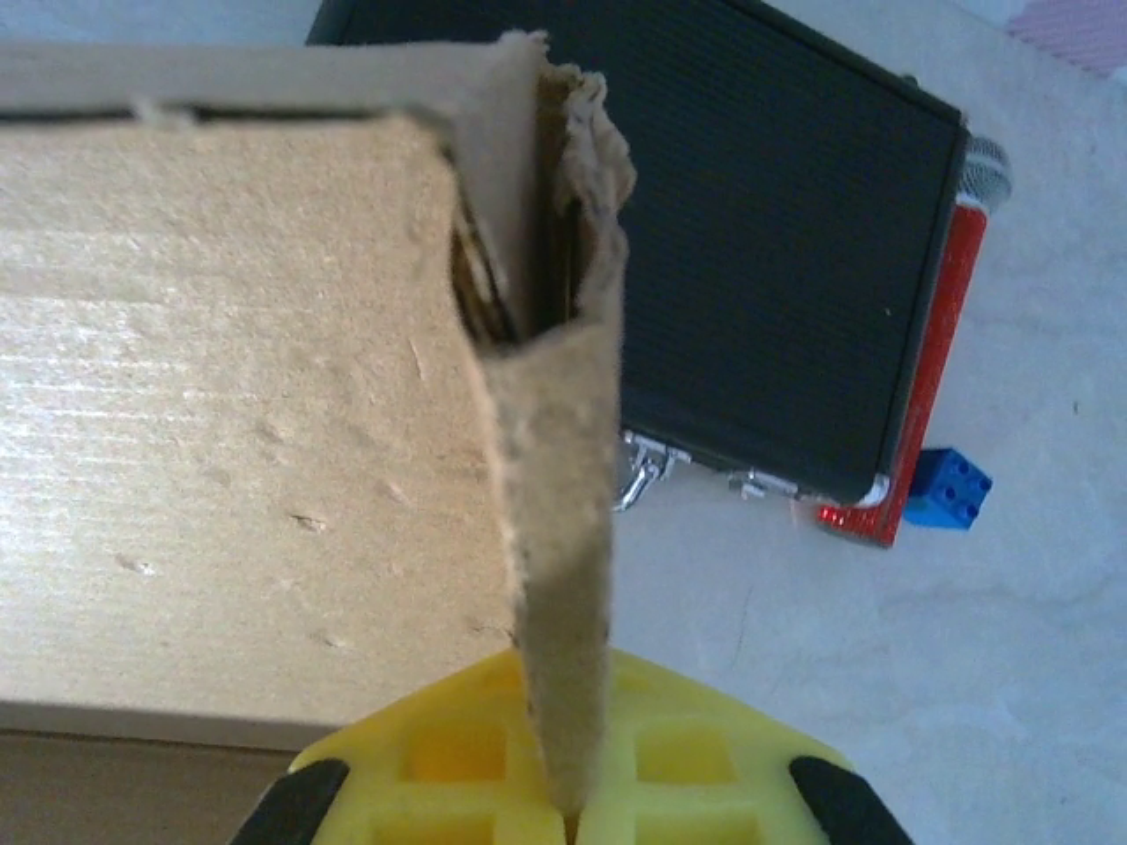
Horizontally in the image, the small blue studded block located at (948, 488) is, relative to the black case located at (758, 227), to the right.
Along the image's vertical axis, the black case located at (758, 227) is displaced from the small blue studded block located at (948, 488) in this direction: up.
